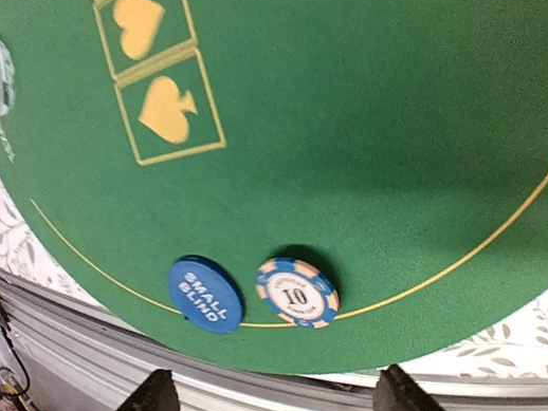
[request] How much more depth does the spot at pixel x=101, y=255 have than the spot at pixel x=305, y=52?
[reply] 0.103 meters
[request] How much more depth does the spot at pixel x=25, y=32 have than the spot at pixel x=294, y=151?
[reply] 0.042 meters
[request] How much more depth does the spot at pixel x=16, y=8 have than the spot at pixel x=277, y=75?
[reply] 0.049 meters
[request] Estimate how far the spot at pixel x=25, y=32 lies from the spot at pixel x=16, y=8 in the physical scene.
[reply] 0.023 meters
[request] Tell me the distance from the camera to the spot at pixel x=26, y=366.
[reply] 0.506 meters
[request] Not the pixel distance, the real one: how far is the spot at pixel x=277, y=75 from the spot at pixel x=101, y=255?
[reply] 0.172 meters
